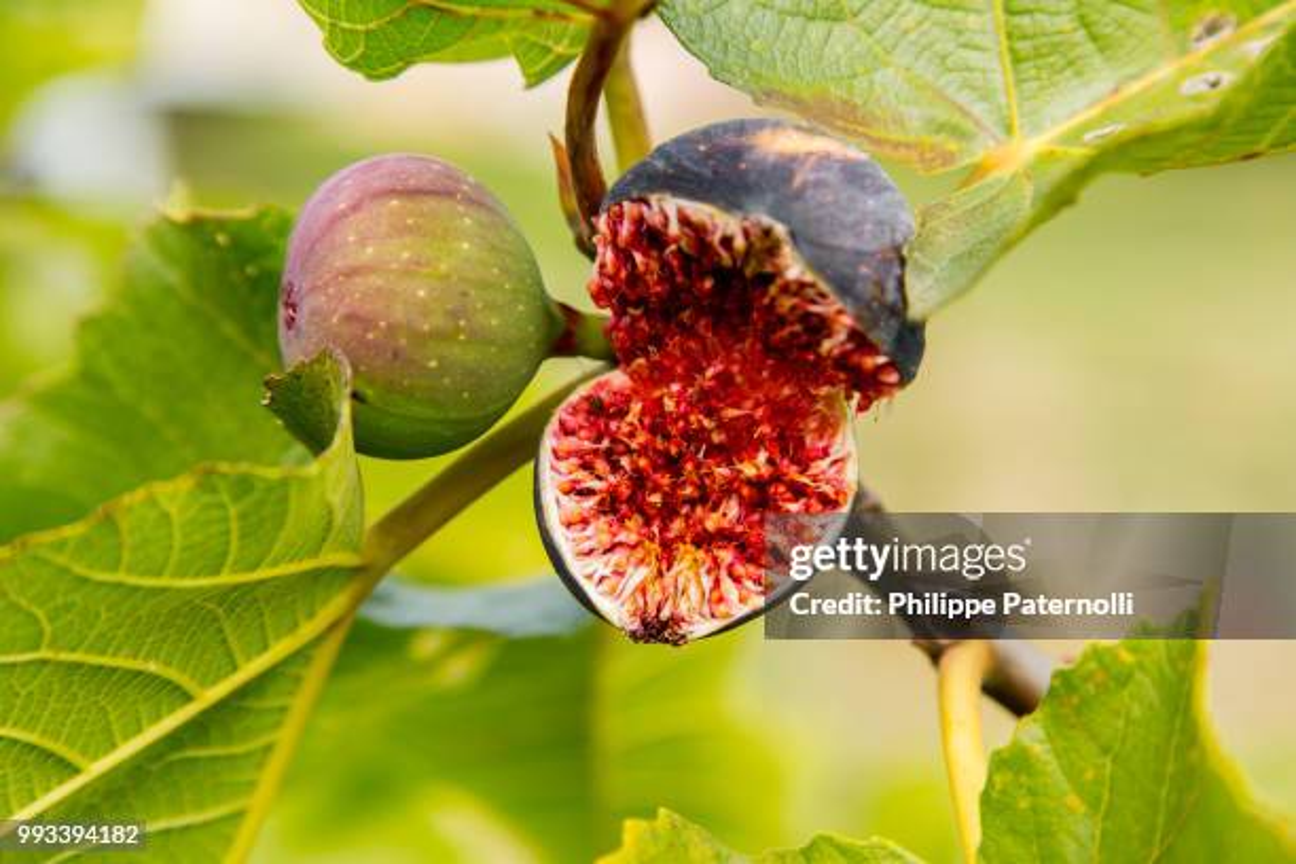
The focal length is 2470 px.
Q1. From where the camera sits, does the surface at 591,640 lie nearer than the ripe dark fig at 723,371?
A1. no

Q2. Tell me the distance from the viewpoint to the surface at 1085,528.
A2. Around 14.8 inches.

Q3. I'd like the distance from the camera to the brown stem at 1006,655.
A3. Around 13.9 inches.

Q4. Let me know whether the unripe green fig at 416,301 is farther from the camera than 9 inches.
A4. yes

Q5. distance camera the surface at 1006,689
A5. Roughly 14.0 inches from the viewpoint.

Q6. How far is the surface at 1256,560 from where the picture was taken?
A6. 14.2 inches from the camera.

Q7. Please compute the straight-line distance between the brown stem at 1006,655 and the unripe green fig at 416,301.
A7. Roughly 3.9 inches.

